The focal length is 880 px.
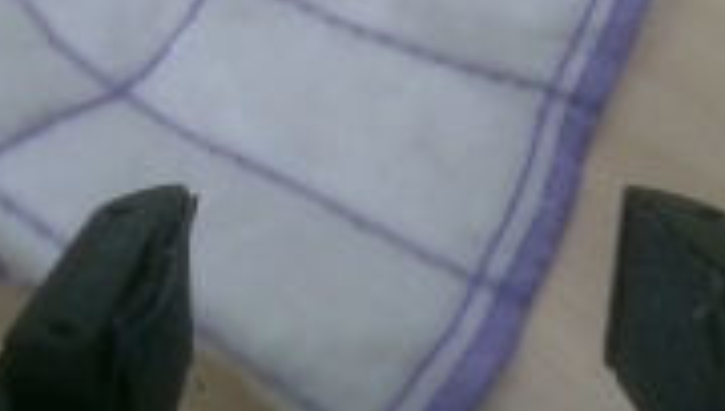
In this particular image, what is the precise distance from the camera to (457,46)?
19.1cm

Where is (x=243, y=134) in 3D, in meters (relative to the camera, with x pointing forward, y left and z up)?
(0.183, 0.025, 0.015)

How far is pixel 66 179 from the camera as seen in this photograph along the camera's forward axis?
0.179 m

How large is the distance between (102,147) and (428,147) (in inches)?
2.69

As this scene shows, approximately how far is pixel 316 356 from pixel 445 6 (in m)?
0.085

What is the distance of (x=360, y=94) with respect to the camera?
186 millimetres

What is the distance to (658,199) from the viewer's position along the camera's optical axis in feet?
0.319

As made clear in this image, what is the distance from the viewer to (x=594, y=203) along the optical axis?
17.4cm

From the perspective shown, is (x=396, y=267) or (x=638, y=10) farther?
(x=638, y=10)

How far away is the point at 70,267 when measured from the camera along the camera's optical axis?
0.080 meters

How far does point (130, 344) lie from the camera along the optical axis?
0.071 m

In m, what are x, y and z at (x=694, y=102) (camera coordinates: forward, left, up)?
(0.184, -0.068, 0.021)

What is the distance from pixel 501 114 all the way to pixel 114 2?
9.2cm

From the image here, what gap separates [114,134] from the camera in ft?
0.601

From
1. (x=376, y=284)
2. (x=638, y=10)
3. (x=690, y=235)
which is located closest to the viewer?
(x=690, y=235)

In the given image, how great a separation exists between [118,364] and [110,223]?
2.2 cm

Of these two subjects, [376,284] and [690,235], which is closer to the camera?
[690,235]

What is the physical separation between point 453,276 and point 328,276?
2.4cm

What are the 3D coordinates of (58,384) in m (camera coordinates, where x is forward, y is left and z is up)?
(0.066, 0.023, -0.014)

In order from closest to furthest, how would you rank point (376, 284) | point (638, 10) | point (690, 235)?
point (690, 235)
point (376, 284)
point (638, 10)

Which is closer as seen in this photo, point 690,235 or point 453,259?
point 690,235

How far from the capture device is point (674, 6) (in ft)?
0.640

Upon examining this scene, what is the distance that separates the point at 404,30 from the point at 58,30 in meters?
0.079
